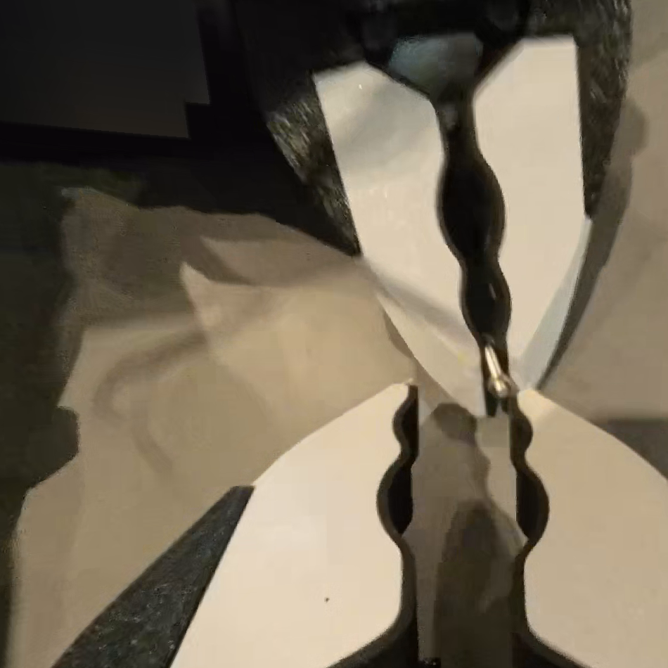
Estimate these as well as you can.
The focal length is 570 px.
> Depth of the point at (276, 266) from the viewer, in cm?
23.5 centimeters
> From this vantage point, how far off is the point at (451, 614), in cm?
13.8 centimeters
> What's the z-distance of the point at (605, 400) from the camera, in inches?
6.2 inches
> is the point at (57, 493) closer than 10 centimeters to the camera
no
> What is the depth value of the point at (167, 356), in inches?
8.9 inches
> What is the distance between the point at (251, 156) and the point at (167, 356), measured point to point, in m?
0.101 meters
